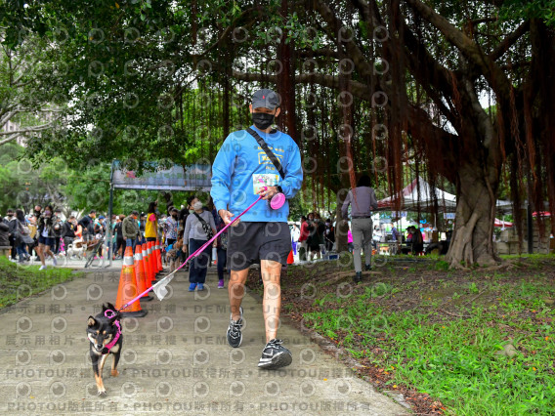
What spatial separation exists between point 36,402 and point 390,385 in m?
2.13

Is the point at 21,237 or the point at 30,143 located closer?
the point at 30,143

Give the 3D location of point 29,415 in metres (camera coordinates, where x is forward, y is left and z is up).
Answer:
(2.65, 1.29, -1.09)

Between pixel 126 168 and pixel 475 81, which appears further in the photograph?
pixel 126 168

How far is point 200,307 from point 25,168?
33001 mm

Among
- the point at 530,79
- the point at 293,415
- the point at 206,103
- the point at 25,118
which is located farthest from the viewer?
the point at 25,118

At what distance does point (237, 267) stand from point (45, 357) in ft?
5.20

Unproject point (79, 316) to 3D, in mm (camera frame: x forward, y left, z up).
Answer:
(5666, 2210, -1217)

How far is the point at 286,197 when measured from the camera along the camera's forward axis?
12.5ft

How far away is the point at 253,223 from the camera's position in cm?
380

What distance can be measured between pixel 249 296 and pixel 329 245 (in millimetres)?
14925

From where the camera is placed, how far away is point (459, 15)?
386 inches

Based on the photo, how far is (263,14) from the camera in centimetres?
681

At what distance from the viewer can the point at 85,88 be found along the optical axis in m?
9.38

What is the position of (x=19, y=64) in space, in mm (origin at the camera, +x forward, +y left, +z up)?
(16299, 8299, 4597)

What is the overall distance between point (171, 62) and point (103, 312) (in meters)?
6.89

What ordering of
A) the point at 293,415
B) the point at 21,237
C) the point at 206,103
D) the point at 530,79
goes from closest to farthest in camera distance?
the point at 293,415, the point at 530,79, the point at 206,103, the point at 21,237

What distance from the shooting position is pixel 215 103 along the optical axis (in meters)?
10.3

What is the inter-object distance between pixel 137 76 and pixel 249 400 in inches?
300

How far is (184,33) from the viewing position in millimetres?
9248

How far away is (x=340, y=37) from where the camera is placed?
7.09 m

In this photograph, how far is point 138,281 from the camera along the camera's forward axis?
6.76 metres

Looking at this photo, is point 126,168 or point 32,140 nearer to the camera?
point 32,140
